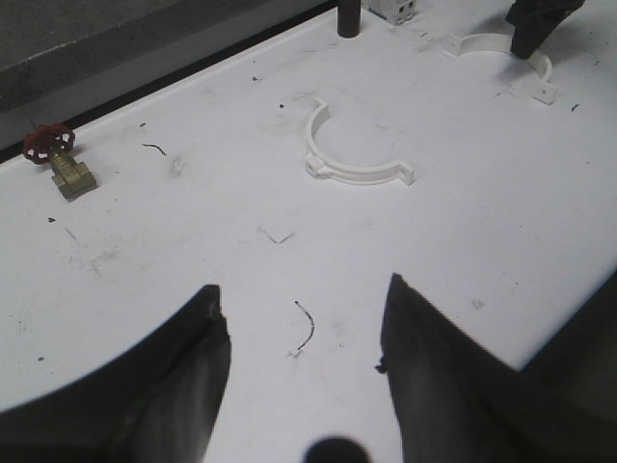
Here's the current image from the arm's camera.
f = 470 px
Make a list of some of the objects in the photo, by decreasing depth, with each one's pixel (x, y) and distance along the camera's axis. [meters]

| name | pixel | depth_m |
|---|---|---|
| white curved plastic bracket | [543, 91] | 0.549 |
| brass valve with red handle | [52, 144] | 0.483 |
| white curved plastic bracket | [319, 165] | 0.472 |

